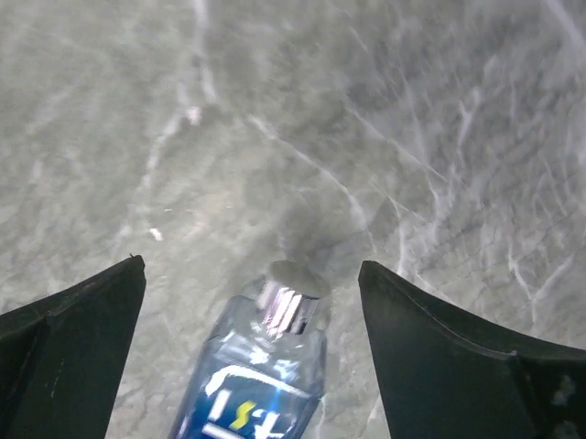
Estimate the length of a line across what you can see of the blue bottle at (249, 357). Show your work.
True span ≈ 6.1 cm
Opposite edges: (207, 341), (323, 385)
Span in the image = √((323 - 207)² + (385 - 341)²) = 124 px
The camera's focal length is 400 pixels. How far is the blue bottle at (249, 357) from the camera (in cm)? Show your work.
Depth = focal length × true span / span in the image = 400 × 6.1 / 124 = 19.7 cm
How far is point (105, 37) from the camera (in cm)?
21.4
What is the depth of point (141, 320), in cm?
25.9
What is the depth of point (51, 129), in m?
0.235
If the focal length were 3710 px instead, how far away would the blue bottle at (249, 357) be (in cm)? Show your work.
Depth = focal length × true span / span in the image = 3710 × 6.1 / 124 = 182.5 cm
